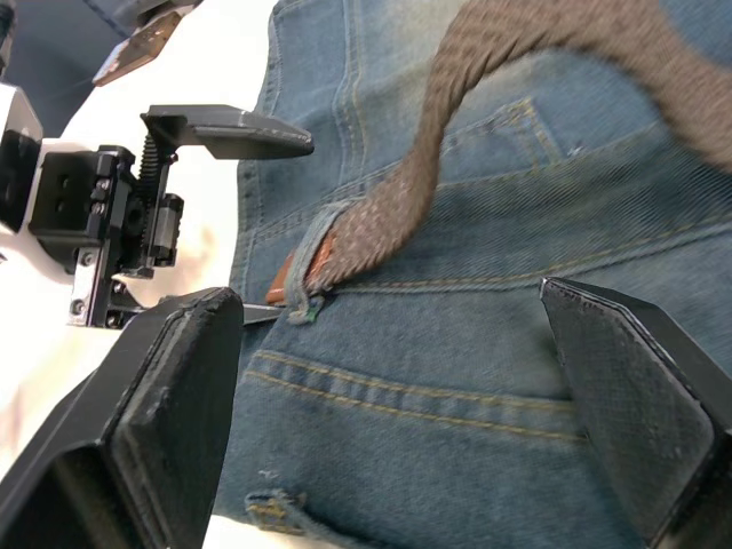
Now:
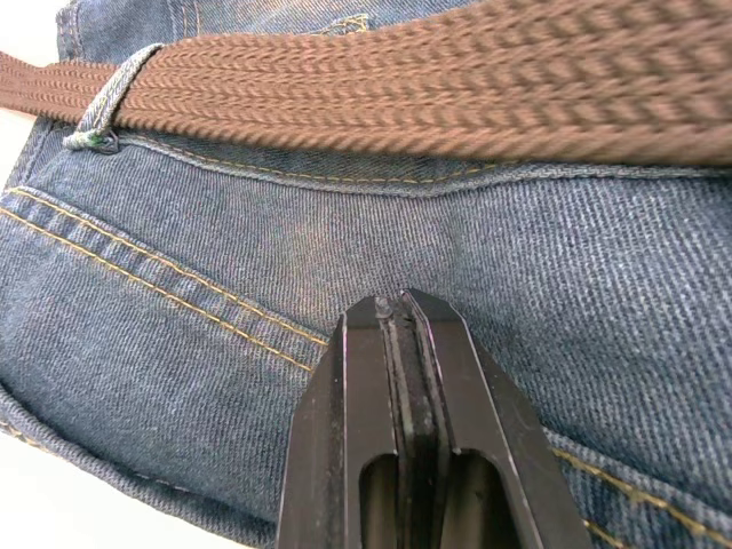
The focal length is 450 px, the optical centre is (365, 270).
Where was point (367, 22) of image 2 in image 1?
[531, 106]
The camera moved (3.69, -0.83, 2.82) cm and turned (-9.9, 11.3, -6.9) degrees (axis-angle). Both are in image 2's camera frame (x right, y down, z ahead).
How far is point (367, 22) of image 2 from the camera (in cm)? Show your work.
In image 1: (531, 106)
Lens distortion: small
With the camera's turn undone = (531, 106) rotated by (9.9, -11.3, 6.9) degrees = (468, 41)
Parallax in x = 468 − 367 = 101 px
Pixels from centre = 468 − 365 = 103 px
Depth = (focal length × move right − pixels from centre × move ahead) ÷ parallax = (450 × 3.69 − 103 × 2.82) ÷ 101 = (1660.5 − 290.46) ÷ 101 = 1370.04 ÷ 101 = 13.6 cm
